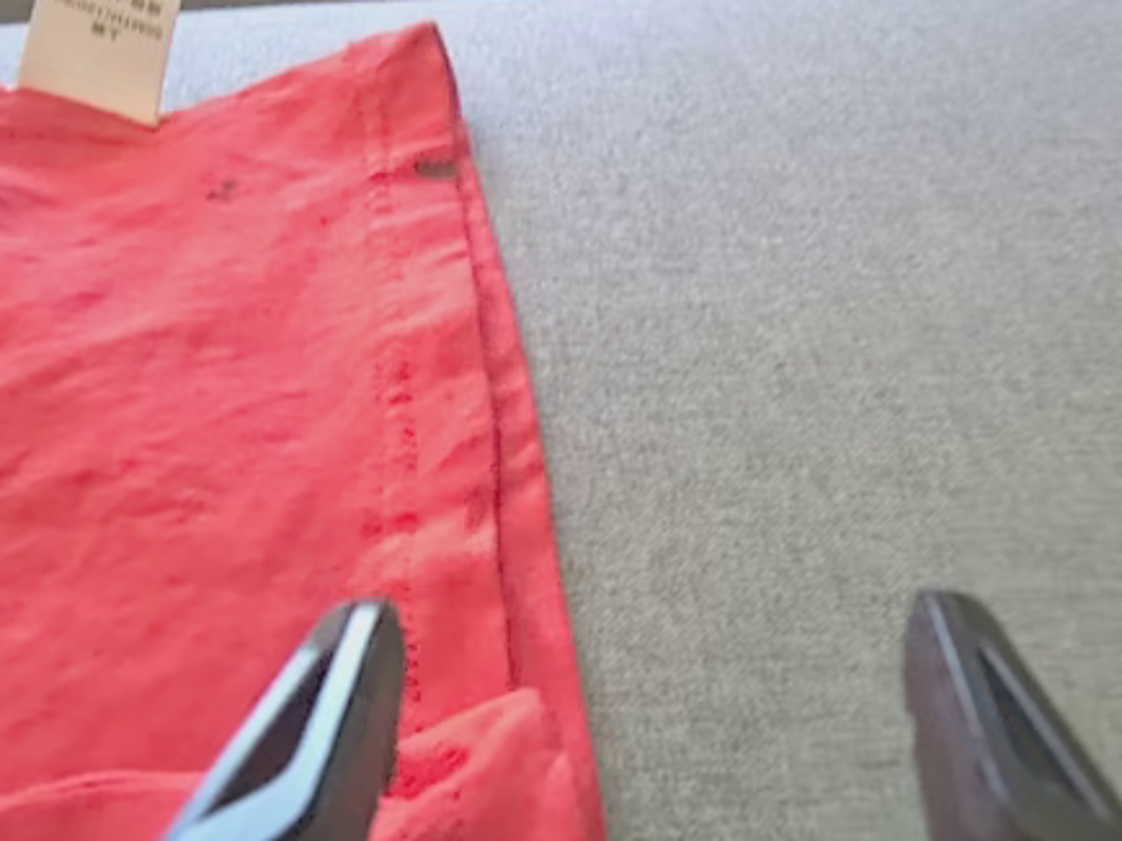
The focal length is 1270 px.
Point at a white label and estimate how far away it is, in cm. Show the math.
Position in the image: (104, 11)
Edge pixels: (31, 14), (166, 56)
Size in the image = sqrt((166 - 31)^2 + (56 - 14)^2) = 141 px
Physical size: about 2.6 cm
Distance from the camera = focal length * physical size / size in the image = 1270 * 2.6 / 141 = 23.4 cm
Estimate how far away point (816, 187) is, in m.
0.247
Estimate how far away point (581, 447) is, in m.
0.197
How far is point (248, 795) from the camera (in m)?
0.084
